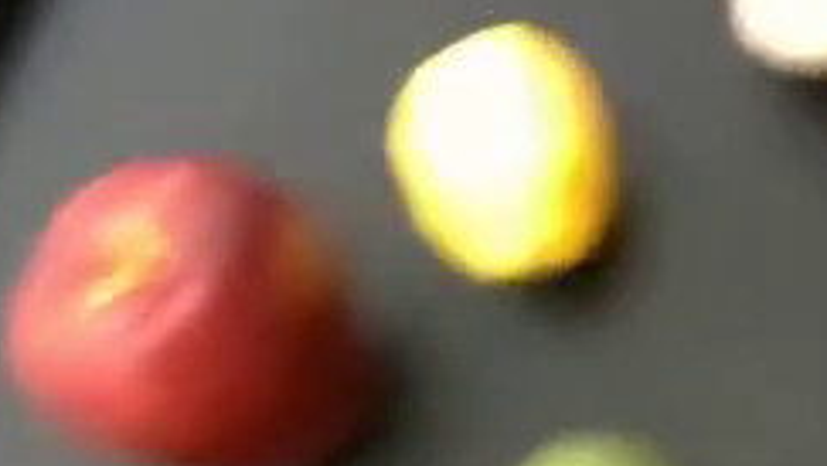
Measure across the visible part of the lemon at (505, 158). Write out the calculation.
Physical size ≈ 6.5 cm
Endpoints: (465, 37), (546, 279)
Size in the image = √((546 − 465)² + (279 − 37)²) = 255 px
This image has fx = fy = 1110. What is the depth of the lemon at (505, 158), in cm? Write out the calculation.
Depth = focal length × physical size / size in the image = 1110 × 6.5 / 255 = 28.3 cm
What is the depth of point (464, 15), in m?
0.334
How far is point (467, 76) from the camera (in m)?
0.270
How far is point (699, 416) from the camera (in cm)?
26.7
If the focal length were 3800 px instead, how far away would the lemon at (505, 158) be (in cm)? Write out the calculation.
Depth = focal length × physical size / size in the image = 3800 × 6.5 / 255 = 96.9 cm
